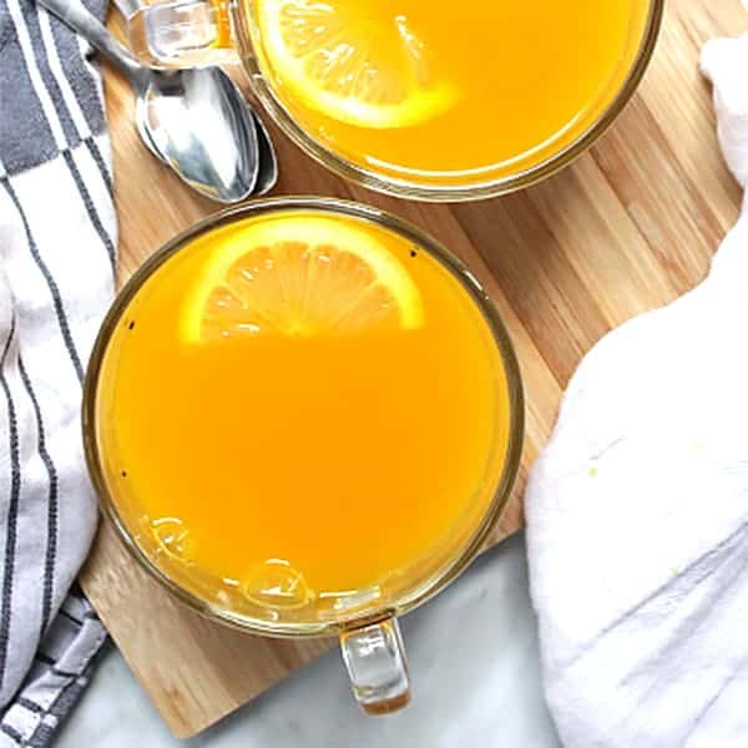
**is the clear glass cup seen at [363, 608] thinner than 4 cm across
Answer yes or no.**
no

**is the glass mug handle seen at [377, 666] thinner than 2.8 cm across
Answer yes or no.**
yes

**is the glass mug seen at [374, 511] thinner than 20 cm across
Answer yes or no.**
yes

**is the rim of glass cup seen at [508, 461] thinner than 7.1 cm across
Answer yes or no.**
no

